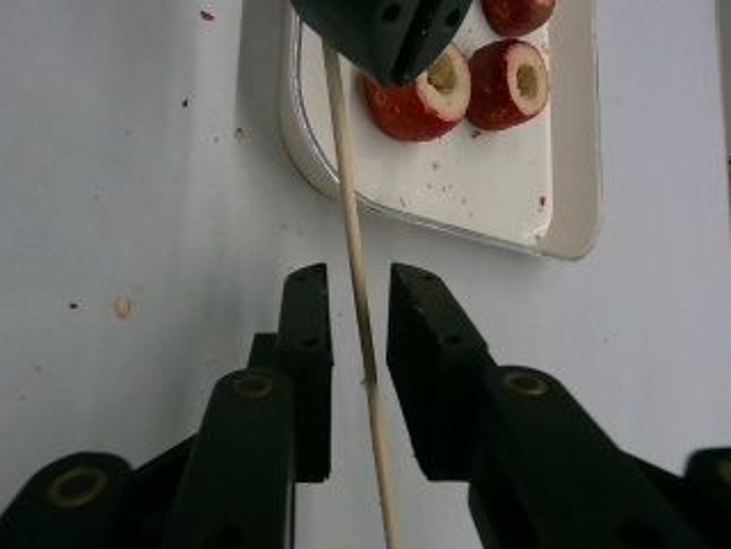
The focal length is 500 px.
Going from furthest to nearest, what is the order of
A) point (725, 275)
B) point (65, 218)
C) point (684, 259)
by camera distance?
1. point (725, 275)
2. point (684, 259)
3. point (65, 218)

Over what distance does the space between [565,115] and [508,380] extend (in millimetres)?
186

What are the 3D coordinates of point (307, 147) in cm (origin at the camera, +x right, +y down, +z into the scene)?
(-1.4, -3.0, 11.5)

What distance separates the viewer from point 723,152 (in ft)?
1.292

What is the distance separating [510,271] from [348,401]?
0.303ft

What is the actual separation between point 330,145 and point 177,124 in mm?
43

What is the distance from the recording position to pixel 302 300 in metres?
0.082

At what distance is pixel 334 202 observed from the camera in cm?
14.3

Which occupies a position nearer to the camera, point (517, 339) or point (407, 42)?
point (407, 42)

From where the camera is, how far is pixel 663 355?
0.951 ft

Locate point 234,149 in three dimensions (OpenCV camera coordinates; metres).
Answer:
(-0.033, -0.031, 0.122)

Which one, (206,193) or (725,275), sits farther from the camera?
(725,275)

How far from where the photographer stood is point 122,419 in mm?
99

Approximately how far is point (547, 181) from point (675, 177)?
6.24 inches

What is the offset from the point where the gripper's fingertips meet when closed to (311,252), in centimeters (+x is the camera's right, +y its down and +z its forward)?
(-1.3, -1.2, 2.3)

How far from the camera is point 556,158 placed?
0.219 metres

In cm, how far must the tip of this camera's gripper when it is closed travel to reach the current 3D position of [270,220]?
3.4

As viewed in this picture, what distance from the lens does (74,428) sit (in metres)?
0.092

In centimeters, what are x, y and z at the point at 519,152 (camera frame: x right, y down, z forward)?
(6.1, -4.9, 20.4)

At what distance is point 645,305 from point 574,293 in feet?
0.246

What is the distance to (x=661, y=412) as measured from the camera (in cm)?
28.0

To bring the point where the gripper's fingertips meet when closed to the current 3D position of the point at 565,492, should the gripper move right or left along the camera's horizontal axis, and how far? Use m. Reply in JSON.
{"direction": "right", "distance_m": 0.022}

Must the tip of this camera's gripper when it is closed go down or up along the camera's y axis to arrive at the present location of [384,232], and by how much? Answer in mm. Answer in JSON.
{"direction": "up", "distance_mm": 20}

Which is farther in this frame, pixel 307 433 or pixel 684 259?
pixel 684 259

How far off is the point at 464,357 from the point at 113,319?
72 mm

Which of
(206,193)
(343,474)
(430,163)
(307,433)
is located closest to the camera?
(307,433)

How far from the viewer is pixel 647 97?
30.9 cm
